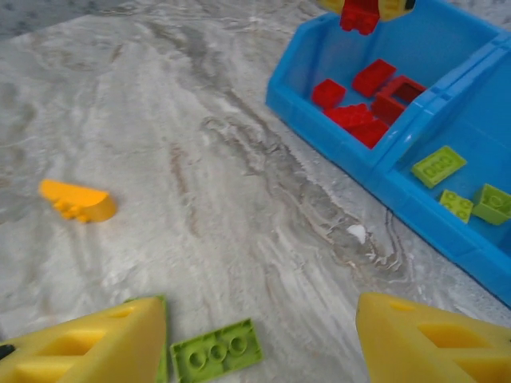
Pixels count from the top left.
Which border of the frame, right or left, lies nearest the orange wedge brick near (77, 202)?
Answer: Left.
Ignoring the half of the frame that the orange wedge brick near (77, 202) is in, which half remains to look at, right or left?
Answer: Right.
